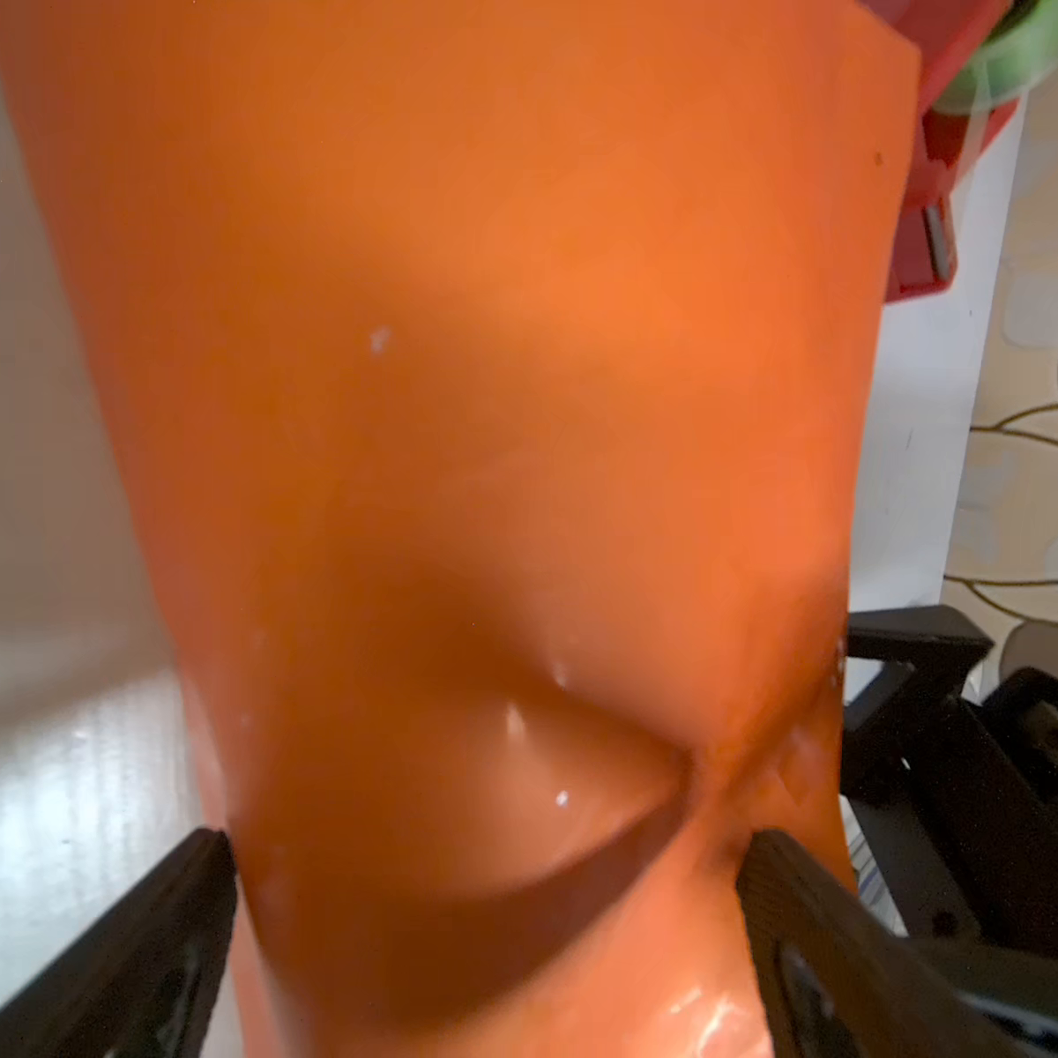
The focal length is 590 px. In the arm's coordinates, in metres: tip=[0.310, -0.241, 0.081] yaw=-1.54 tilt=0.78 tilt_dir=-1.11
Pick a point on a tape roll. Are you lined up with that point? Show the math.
Tape roll: at (1032, 38)
Going straight down, the gripper lands at: (293, 713)
Offset right in the image ≈ 0.236 m
Offset up in the image ≈ 0.190 m
Image right, in the arm's axes = (cos(yaw), sin(yaw)) = (cos(-1.54), sin(-1.54)) = (0.031, -1.000)
Image up, in the arm's axes = (-sin(yaw), cos(yaw)) = (1.000, 0.031)
Move = offset right * image right + offset up * image up = 0.236 * (0.031, -1.000) + 0.190 * (1.000, 0.031) = (0.197, -0.230) m
Target = tip + move = (0.310, -0.241) + (0.197, -0.230) = (0.507, -0.471) m
Length of the move = sqrt(0.197^2 + (-0.230)^2) = 0.303 m
Lined up (within 0.02 m)? 0.303 >= 0.02, so no
